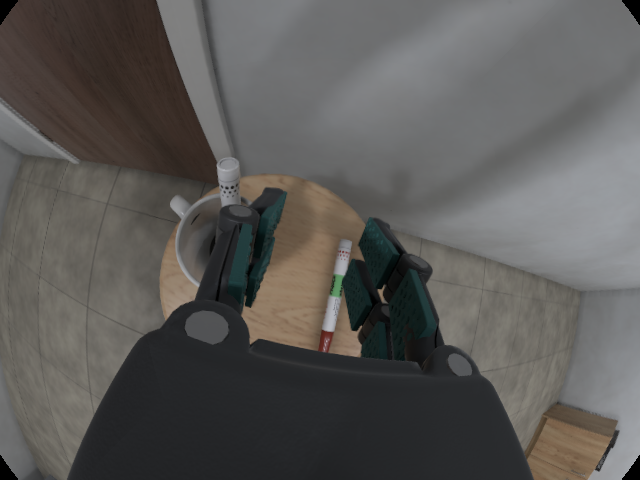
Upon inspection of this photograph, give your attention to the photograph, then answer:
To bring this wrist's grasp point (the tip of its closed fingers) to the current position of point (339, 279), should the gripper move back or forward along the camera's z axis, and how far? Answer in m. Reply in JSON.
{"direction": "forward", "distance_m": 0.136}

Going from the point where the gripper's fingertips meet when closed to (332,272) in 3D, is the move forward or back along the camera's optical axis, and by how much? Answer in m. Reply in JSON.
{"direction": "forward", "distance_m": 0.152}

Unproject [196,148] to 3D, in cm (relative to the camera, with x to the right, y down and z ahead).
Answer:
(-28.7, -21.3, 45.9)

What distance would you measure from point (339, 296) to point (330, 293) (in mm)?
11

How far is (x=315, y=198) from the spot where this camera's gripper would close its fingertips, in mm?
170

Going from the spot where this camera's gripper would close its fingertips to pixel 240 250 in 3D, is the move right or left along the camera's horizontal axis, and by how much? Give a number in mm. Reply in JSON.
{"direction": "left", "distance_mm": 21}

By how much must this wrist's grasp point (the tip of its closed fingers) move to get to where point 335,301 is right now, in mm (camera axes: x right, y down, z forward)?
(20, 63, 131)

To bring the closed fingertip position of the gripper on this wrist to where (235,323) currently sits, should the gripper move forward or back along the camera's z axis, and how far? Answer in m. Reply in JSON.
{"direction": "back", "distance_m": 0.090}

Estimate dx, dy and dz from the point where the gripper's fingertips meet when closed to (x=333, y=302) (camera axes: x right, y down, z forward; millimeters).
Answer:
(17, 64, 131)

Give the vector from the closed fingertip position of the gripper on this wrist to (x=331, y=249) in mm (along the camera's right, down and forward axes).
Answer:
(16, 4, 156)

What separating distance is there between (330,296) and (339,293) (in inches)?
0.43

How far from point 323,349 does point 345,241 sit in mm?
130

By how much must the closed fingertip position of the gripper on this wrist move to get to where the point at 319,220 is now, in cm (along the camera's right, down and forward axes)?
(0.1, -3.2, 15.7)

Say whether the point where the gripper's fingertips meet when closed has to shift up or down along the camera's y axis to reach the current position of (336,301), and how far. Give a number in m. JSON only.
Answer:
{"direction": "down", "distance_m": 0.063}

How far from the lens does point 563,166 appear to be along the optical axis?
0.21 m

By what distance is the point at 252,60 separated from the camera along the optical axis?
8.37 inches

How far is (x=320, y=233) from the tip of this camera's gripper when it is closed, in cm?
15.7

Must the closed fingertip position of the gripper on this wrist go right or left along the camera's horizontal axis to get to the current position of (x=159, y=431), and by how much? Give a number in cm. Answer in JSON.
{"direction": "left", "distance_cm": 1.7}

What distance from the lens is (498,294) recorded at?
88.1 cm

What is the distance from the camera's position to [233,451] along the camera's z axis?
0.059ft
